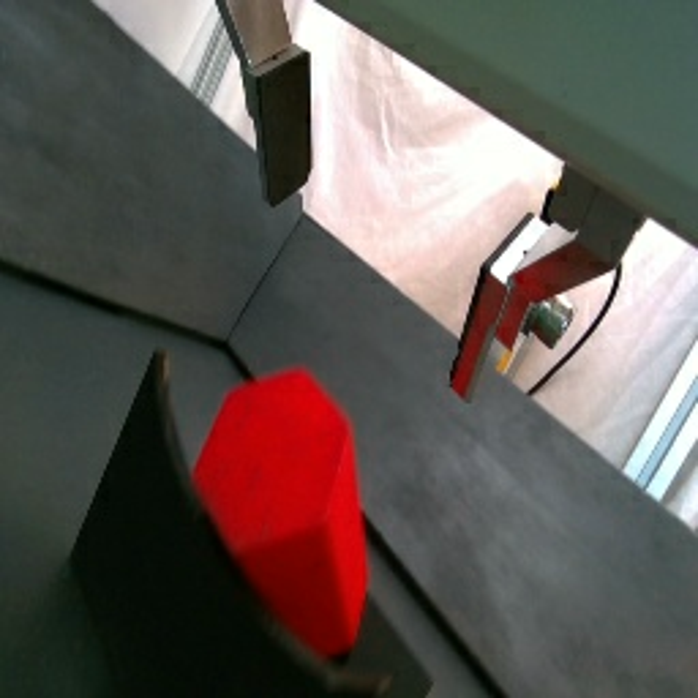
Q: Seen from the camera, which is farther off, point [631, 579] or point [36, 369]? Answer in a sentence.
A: Point [631, 579] is more distant.
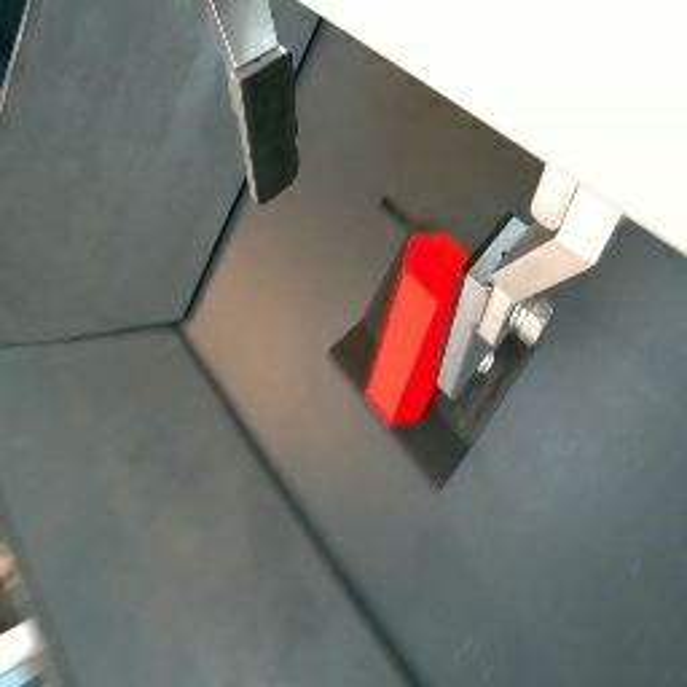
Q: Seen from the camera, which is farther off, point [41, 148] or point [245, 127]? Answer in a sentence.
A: Point [41, 148] is more distant.
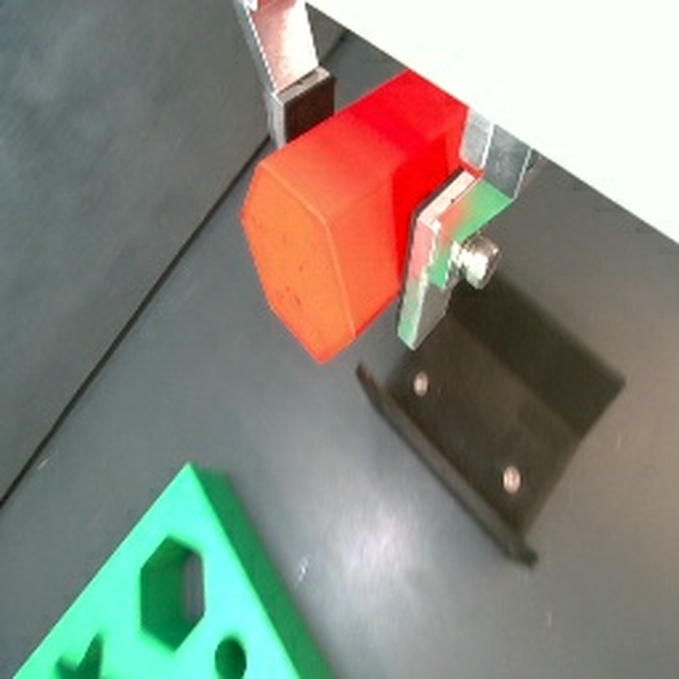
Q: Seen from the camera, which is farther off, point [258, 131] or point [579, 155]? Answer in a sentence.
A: Point [258, 131] is more distant.
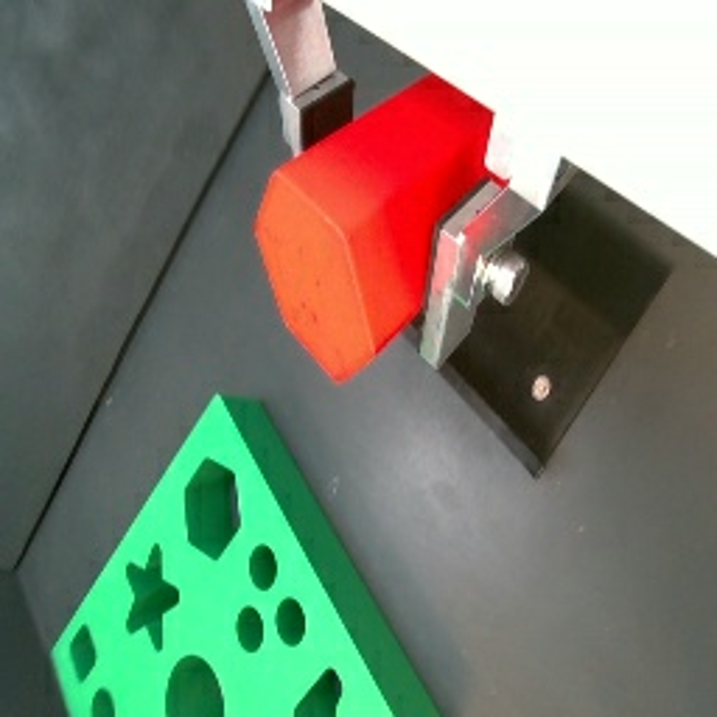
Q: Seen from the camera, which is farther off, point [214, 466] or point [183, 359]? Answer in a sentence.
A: Point [183, 359] is more distant.
